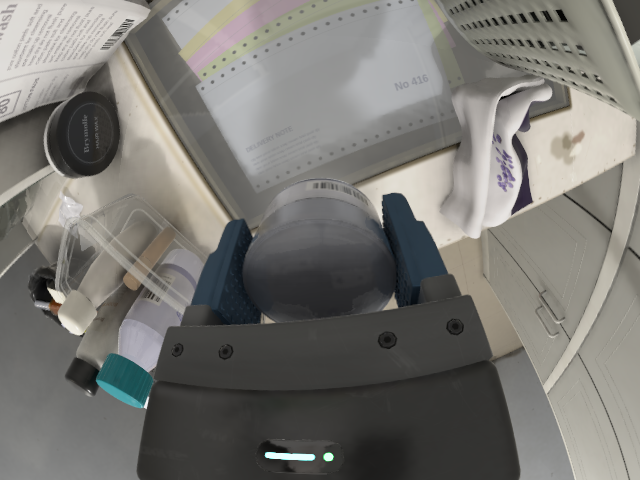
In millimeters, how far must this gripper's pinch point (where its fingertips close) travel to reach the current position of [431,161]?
138

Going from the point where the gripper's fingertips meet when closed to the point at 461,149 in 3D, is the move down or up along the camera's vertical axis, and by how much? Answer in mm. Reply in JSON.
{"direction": "up", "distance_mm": 74}

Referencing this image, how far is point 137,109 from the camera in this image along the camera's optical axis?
0.18 m

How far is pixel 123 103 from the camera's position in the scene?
17.0 centimetres

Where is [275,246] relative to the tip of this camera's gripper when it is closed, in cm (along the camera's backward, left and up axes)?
(3.8, 1.5, -0.5)

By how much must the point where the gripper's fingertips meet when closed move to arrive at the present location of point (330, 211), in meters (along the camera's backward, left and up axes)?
(0.037, -0.005, 0.008)

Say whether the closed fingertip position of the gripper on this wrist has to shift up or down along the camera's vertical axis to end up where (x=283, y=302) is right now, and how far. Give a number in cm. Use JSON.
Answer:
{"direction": "down", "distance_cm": 2.9}

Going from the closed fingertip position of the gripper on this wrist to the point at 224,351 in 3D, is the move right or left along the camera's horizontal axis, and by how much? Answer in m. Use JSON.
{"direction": "left", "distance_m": 0.026}

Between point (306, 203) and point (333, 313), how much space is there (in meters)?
0.05

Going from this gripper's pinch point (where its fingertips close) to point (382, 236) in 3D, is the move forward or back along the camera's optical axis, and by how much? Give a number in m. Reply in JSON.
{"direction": "back", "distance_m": 0.031}

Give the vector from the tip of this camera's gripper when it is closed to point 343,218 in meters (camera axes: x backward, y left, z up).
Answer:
(0.040, -0.009, 0.005)

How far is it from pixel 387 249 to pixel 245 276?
0.06 m

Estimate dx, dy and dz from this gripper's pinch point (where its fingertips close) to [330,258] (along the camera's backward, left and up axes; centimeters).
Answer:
(3.7, -0.5, -0.9)

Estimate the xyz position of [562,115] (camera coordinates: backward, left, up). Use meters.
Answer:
(-0.162, -0.249, 0.128)

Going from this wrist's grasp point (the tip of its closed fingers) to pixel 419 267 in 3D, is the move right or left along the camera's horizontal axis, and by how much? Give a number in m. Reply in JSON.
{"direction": "right", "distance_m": 0.033}

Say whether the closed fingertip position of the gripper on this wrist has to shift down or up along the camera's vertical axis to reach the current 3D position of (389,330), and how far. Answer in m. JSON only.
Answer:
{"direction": "down", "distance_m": 0.025}

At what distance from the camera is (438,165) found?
20.6 cm

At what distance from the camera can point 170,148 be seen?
199 mm

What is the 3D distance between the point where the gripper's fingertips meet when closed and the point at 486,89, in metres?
0.17

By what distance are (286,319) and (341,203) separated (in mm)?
58
